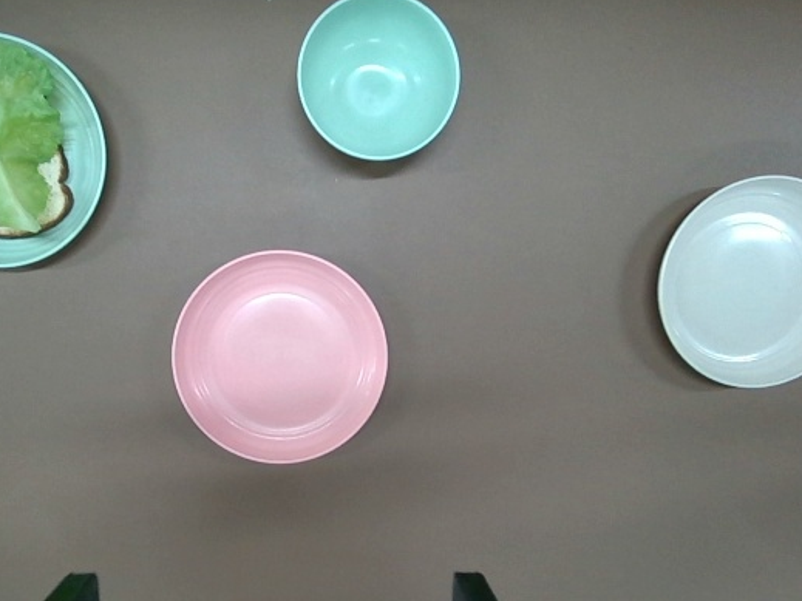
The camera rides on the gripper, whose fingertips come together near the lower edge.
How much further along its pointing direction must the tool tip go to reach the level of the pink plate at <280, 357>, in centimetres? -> 41.1 centimetres
